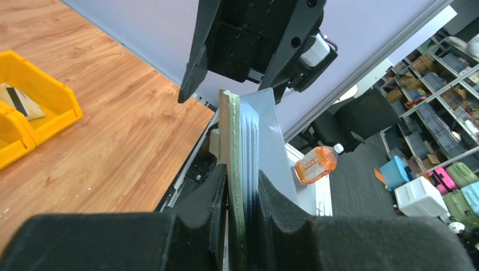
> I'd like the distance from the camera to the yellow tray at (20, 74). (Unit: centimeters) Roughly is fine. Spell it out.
Fifty-two centimetres.
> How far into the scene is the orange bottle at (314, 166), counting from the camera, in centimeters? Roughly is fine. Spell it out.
Ninety centimetres.
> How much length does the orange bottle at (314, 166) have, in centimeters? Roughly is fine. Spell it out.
Twenty centimetres.
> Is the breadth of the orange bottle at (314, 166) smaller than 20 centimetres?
Yep.
